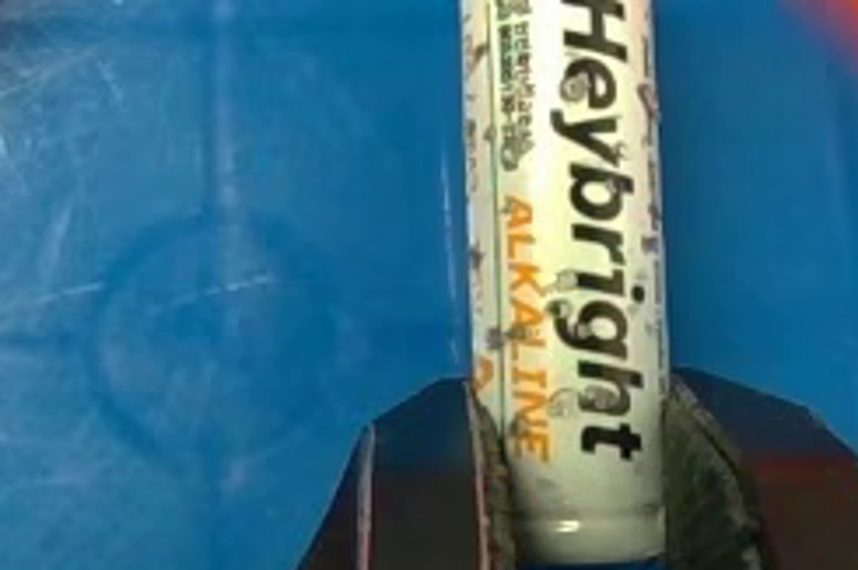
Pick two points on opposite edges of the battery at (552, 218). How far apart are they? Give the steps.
True size ≈ 1.4 cm
Edge pixels: (471, 222), (660, 215)
Apparent size = √((660 - 471)² + (222 - 215)²) = 189 px
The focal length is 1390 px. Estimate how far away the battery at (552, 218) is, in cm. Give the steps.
Distance = focal length × true size / apparent size = 1390 × 1.4 / 189 = 10.3 cm
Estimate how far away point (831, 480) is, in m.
0.078
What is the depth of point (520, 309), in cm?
9.6
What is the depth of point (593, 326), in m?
0.095
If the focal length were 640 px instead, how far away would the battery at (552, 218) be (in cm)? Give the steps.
Distance = focal length × true size / apparent size = 640 × 1.4 / 189 = 4.7 cm
